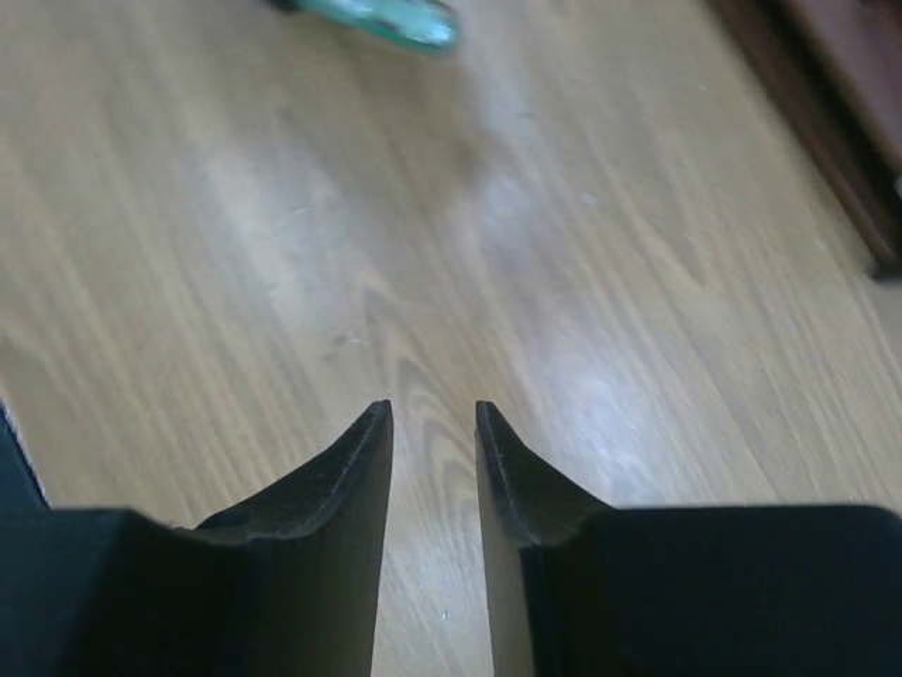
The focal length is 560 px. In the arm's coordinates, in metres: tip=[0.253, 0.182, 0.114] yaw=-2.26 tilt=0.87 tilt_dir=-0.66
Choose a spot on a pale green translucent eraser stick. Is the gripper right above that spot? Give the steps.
Pale green translucent eraser stick: at (420, 24)
Going straight down, the gripper lands at: (451, 383)
Error right in the picture ≈ -0.009 m
Error up in the picture ≈ 0.149 m
Picture right, in the arm's axes = (cos(yaw), sin(yaw)) = (cos(-2.26), sin(-2.26)) = (-0.636, -0.772)
Picture up, in the arm's axes = (-sin(yaw), cos(yaw)) = (0.772, -0.636)
Move = error right * picture right + error up * picture up = -0.009 * (-0.636, -0.772) + 0.149 * (0.772, -0.636) = (0.121, -0.088) m
New position = tip + move = (0.253, 0.182) + (0.121, -0.088) = (0.374, 0.094) m
Distance to move = sqrt(0.121^2 + (-0.088)^2) = 0.150 m
Lined up (within 0.02 m)? 0.150 >= 0.02, so no
